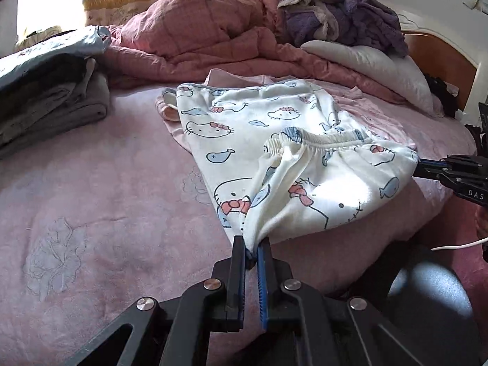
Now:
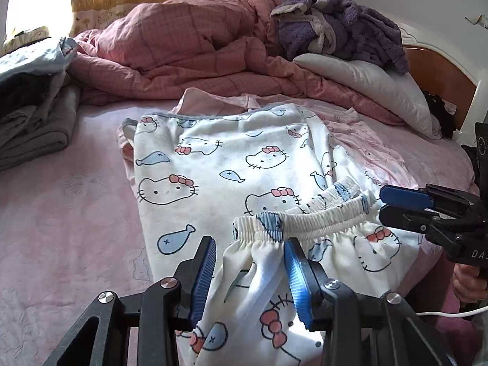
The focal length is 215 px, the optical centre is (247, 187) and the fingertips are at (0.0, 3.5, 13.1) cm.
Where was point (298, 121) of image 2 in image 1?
[308, 92]
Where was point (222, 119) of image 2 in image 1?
[245, 89]
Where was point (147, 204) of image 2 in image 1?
[195, 136]
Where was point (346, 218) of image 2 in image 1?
[345, 140]
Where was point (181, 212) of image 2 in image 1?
[222, 142]
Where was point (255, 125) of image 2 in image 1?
[272, 93]
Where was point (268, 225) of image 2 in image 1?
[289, 134]
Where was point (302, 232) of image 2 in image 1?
[315, 143]
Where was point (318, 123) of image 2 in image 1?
[325, 94]
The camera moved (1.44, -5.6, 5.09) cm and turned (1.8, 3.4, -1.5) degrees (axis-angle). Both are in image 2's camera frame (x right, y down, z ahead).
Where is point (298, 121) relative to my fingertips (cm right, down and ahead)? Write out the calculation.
Match in image 1: (308, 92)
Lens distortion: too large to triangulate
Depth ≈ 30.2 cm
Right of the camera ≈ 7.5 cm
Down from the camera ≈ -9.6 cm
Offset = (right, down, depth) - fingertips = (7.5, -9.6, 30.2) - (0.0, 3.5, 13.1) = (7.5, -13.1, 17.1) cm
Between the fingers? no
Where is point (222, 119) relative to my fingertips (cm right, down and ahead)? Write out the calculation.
Match in image 1: (245, 89)
Lens distortion: too large to triangulate
Depth ≈ 26.0 cm
Right of the camera ≈ -3.2 cm
Down from the camera ≈ -8.5 cm
Offset = (right, down, depth) - fingertips = (-3.2, -8.5, 26.0) - (0.0, 3.5, 13.1) = (-3.2, -12.0, 12.9) cm
Between the fingers? no
